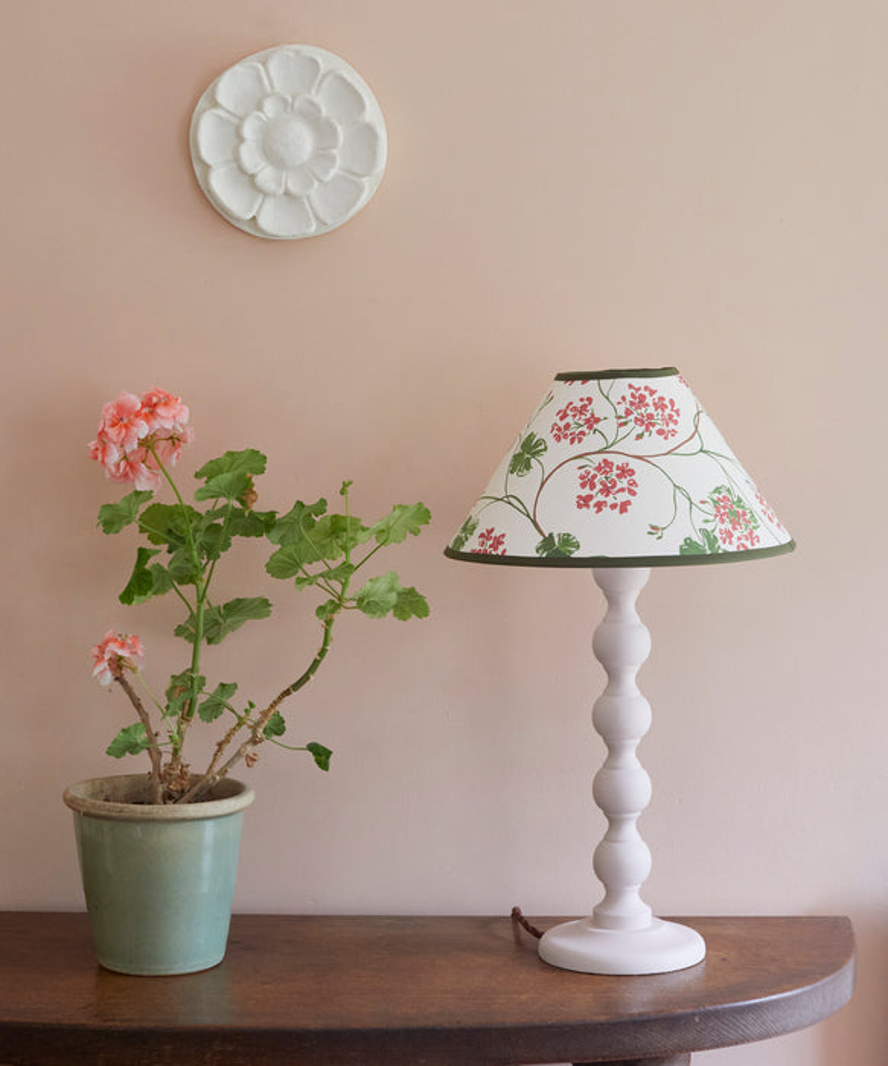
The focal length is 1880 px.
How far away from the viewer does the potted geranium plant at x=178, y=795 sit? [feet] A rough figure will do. Roughly 5 ft.
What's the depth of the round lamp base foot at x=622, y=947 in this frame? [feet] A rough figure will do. Roughly 5 ft.
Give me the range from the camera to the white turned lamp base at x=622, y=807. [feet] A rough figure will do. Roughly 5 ft.
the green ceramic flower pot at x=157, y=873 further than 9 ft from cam No.
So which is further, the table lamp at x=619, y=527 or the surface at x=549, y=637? The surface at x=549, y=637.
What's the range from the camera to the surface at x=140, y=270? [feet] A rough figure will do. Roughly 6 ft.
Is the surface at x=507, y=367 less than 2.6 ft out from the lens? No.
